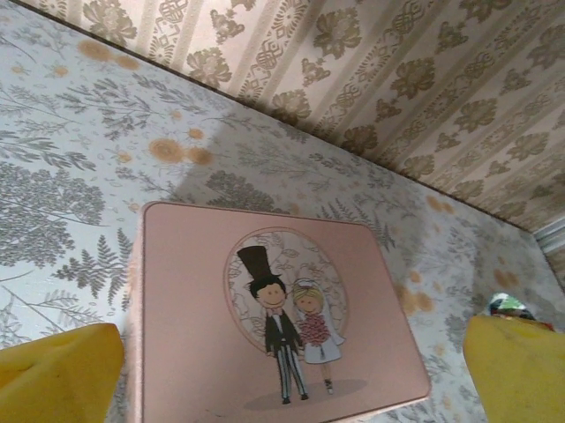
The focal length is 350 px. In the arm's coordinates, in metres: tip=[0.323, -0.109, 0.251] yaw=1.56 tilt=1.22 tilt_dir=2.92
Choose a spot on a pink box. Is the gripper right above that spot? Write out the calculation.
Pink box: at (265, 308)
Going straight down, the gripper lands: below the picture
Error right in the picture ≈ 0.060 m
Error up in the picture ≈ 0.083 m
Picture right, in the arm's axes = (cos(yaw), sin(yaw)) = (cos(1.56), sin(1.56)) = (0.011, 1.000)
Picture up, in the arm's axes = (-sin(yaw), cos(yaw)) = (-1.000, 0.011)
Move = error right × picture right + error up × picture up = 0.060 × (0.011, 1.000) + 0.083 × (-1.000, 0.011) = (-0.082, 0.061) m
Goal = tip + move = (0.323, -0.109) + (-0.082, 0.061) = (0.241, -0.048) m
Distance to move = √((-0.082)² + 0.061²) = 0.102 m
Lined up (within 0.02 m)? 0.102 ≥ 0.02, so no
